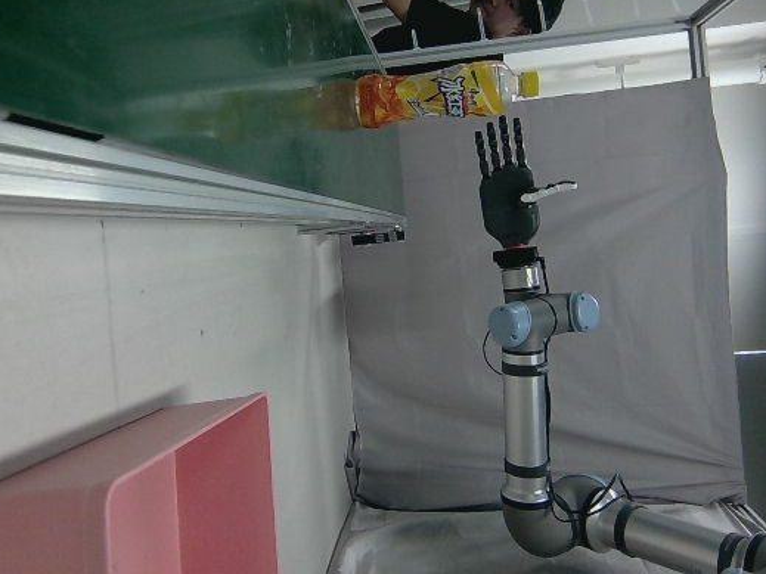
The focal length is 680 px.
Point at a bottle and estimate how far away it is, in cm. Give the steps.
Pixel: (378, 98)
Opposite edges: (444, 67), (449, 116)
Span in the image = √((449 - 444)² + (116 - 67)²) = 49 px
Real span ≈ 6.6 cm
Distance = focal length · real span / span in the image = 680 · 6.6 / 49 = 91.6 cm
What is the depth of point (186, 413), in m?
0.62
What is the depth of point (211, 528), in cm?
68.4
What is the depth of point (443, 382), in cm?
171.4
